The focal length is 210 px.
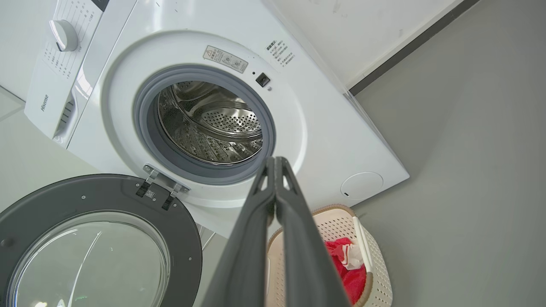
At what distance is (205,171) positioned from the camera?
63.8cm

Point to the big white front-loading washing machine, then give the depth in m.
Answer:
[318,128], 0.472 m

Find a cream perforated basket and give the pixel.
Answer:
(371, 252)

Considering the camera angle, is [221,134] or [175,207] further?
[221,134]

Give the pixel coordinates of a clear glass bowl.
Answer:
(96, 241)

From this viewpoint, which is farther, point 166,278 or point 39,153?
point 39,153

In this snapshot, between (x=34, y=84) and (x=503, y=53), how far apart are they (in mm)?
1227

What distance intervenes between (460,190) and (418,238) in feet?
0.485

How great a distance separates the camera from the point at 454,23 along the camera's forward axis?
80.5 cm

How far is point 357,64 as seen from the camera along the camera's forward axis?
94.3 cm

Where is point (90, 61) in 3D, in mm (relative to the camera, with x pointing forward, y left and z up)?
(404, 357, 177)

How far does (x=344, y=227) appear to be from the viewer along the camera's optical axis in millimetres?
573

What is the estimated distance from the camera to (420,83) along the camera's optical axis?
30.16 inches

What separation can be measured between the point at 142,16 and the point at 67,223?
0.457 metres

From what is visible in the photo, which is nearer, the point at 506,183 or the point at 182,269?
the point at 506,183

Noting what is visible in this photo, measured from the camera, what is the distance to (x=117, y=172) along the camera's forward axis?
22.93 inches

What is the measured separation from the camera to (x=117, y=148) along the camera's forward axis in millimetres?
543

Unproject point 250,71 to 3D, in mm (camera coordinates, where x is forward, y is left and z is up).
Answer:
(422, 42, 159)

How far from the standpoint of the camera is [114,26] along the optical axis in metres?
0.366

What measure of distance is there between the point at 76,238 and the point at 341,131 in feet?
2.075
